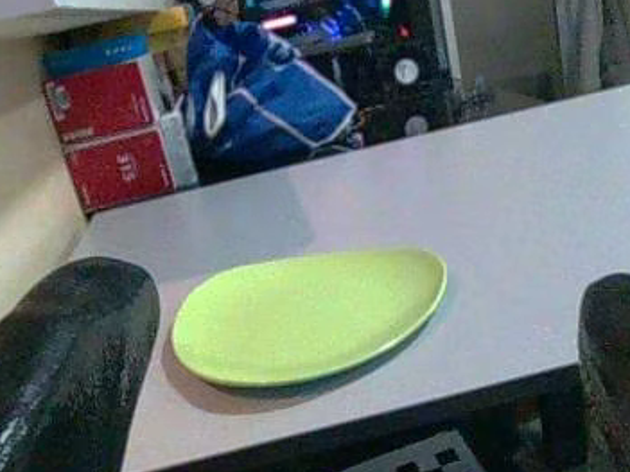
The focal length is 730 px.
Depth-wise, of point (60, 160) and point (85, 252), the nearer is point (85, 252).
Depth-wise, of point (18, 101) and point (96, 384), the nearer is point (96, 384).
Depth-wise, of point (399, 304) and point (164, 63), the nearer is point (399, 304).
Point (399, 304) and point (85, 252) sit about 0.482 m from each other.
